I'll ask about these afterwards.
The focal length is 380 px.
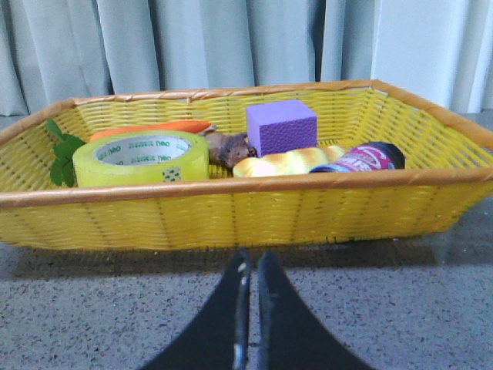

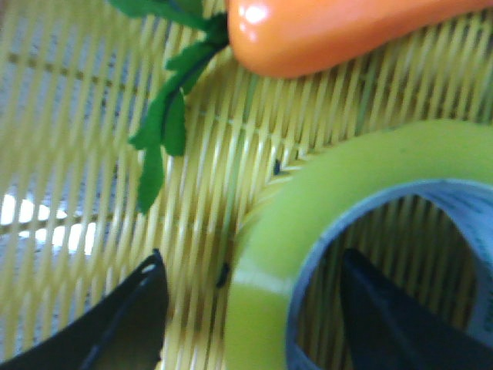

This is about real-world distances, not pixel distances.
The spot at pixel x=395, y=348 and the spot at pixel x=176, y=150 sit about 9.3 cm from each other.
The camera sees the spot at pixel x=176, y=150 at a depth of 13.5 cm.
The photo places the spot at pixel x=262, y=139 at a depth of 13.9 cm.
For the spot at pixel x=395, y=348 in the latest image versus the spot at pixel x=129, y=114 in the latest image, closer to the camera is the spot at pixel x=395, y=348 in the latest image.
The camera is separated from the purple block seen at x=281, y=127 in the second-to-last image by 36.2 cm.
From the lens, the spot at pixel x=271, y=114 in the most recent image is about 13.9 cm away.
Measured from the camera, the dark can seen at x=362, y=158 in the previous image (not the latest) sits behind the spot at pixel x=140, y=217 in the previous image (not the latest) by 4.9 cm.
